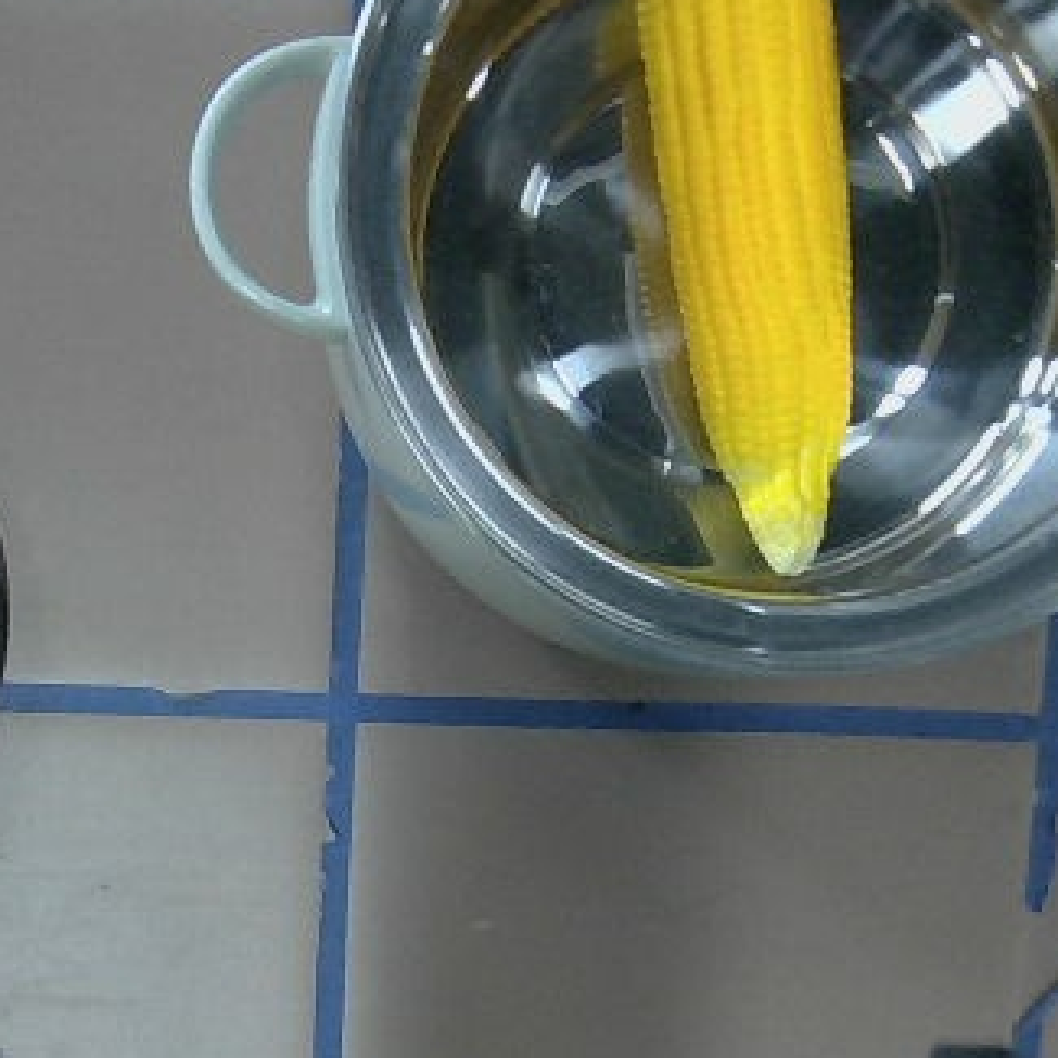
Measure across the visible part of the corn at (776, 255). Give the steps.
Actual size ≈ 4.6 cm
Edge pixels: (671, 267), (849, 247)
Size in the image = √((849 − 671)² + (267 − 247)²) = 179 px
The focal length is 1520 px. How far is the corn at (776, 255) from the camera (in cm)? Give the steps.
Distance = focal length × actual size / size in the image = 1520 × 4.6 / 179 = 39.1 cm
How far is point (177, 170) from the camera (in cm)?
49.3
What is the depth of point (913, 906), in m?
0.512
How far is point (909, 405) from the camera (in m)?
0.457
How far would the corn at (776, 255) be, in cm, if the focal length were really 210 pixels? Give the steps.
Distance = focal length × actual size / size in the image = 210 × 4.6 / 179 = 5.4 cm
